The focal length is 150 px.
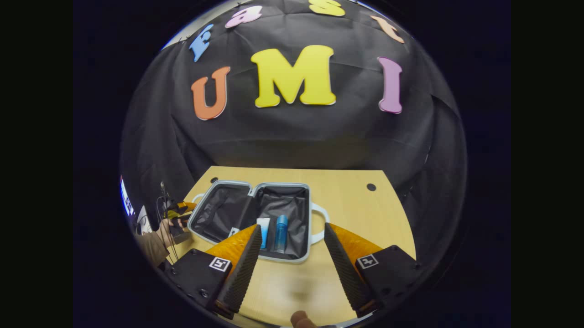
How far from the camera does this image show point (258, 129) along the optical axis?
0.697 metres

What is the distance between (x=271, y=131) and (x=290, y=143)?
0.393ft

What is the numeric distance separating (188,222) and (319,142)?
72.2 centimetres

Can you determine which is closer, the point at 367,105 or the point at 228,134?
the point at 367,105

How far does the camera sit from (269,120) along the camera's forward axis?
65.4cm

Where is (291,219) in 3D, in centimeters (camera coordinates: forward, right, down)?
(47.9, -1.3, 21.9)

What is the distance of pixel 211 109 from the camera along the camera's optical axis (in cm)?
67.4

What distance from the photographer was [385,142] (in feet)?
2.012

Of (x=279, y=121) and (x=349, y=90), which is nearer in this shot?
(x=349, y=90)

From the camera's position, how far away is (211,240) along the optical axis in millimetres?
360

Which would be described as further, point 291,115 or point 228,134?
point 228,134

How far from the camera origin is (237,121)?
2.272 feet

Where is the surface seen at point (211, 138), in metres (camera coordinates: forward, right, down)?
(0.790, -0.551, -0.202)

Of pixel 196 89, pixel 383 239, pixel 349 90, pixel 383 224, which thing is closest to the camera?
pixel 383 239

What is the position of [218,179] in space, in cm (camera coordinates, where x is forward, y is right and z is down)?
(74.2, -45.4, 8.9)

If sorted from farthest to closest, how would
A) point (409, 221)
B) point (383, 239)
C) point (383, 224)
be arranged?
point (409, 221) > point (383, 224) > point (383, 239)

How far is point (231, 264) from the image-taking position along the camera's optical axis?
67mm

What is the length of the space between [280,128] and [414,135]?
73.7cm

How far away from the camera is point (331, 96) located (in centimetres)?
52.8

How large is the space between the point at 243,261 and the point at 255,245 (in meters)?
0.039

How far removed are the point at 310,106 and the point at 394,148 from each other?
1.669 feet

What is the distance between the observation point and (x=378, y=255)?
6.8cm

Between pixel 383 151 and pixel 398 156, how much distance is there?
124mm
